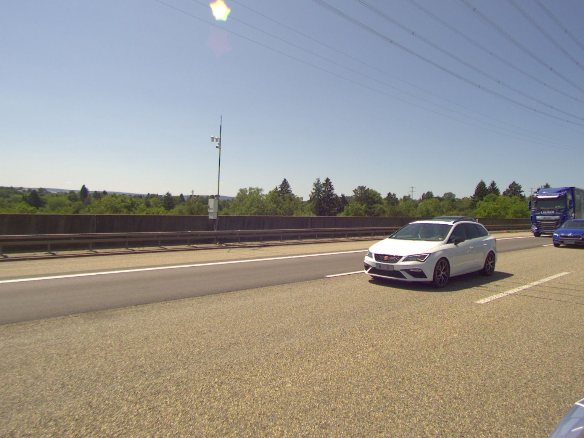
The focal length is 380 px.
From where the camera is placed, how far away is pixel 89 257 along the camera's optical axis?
1288 centimetres

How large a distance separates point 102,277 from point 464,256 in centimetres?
847

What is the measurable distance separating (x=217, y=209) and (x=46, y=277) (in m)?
9.39

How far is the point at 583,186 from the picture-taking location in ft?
104

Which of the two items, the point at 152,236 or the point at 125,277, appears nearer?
the point at 125,277

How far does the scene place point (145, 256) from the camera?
523 inches

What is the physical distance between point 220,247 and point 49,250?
21.1 ft

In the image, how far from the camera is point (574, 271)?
1077cm

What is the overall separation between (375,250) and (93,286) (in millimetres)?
6108

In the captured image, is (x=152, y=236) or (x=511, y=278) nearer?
(x=511, y=278)

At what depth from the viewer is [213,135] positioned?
59.0 feet

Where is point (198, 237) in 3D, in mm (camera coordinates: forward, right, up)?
(16537, -4089, -784)

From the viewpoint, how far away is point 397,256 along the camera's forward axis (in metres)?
8.20

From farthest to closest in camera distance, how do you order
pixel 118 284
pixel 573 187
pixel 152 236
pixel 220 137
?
pixel 573 187, pixel 220 137, pixel 152 236, pixel 118 284

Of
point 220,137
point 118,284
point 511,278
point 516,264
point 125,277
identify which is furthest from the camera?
point 220,137

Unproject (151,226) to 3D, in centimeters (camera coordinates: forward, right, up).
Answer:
(1633, -613, -33)

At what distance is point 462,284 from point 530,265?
4.87m

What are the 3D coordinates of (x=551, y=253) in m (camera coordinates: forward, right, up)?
(16.04, 10.81, -1.37)

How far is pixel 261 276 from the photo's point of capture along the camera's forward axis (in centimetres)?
917

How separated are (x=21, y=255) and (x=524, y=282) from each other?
14.7 metres

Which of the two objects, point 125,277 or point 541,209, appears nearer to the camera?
point 125,277

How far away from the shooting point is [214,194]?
18.1 meters

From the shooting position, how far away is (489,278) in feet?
30.7
